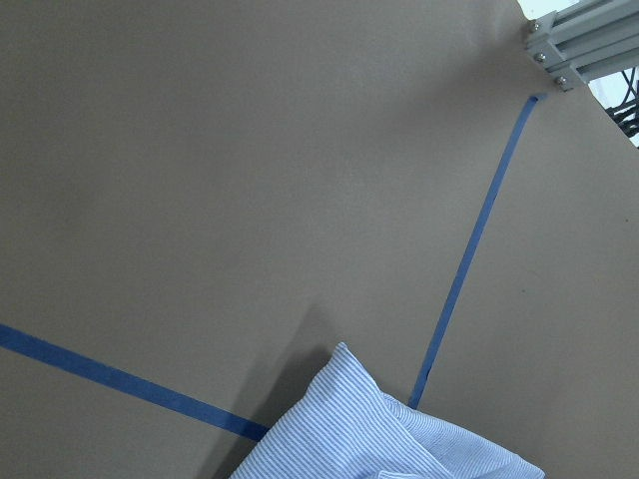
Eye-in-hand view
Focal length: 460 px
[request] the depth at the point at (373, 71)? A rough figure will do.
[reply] Approximately 13 inches.
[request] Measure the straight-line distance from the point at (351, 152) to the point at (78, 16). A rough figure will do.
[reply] Approximately 7 inches.
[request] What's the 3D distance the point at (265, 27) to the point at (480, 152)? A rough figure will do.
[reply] Approximately 8 inches.
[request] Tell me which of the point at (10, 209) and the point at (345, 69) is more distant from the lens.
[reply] The point at (345, 69).
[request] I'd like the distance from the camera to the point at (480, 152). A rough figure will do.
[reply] Approximately 15 inches.
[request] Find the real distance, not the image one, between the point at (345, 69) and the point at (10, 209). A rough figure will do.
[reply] Approximately 9 inches.
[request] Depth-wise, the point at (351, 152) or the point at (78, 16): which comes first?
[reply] The point at (78, 16).
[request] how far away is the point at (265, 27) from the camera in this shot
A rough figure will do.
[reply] Approximately 12 inches.
